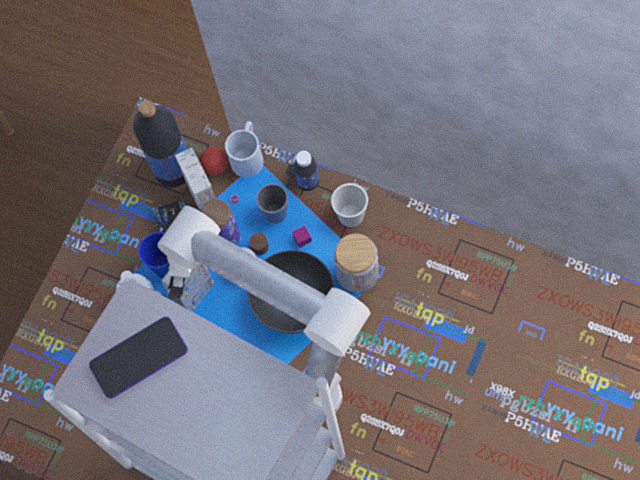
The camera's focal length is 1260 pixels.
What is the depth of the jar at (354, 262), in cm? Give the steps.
Real span ≈ 8.8 cm
Edge pixels: (335, 266), (377, 259)
Span in pixels = √((377 - 335)² + (266 - 259)²) = 43 px
Depth = focal length × real span / span in pixels = 1260 × 8.8 / 43 = 257.9 cm
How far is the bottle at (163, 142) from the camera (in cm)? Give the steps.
Real span ≈ 8.6 cm
Edge pixels: (143, 151), (180, 135)
Span in pixels = √((180 - 143)² + (151 - 135)²) = 40 px
Depth = focal length × real span / span in pixels = 1260 × 8.6 / 40 = 270.9 cm
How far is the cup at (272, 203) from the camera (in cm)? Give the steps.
Real span ≈ 8.2 cm
Edge pixels: (272, 184), (272, 222)
Span in pixels = 222 - 184 = 38 px
Depth = focal length × real span / span in pixels = 1260 × 8.2 / 38 = 271.9 cm
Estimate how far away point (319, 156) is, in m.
3.556
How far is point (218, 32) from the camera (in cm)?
308.7
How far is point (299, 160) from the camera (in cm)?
266.0
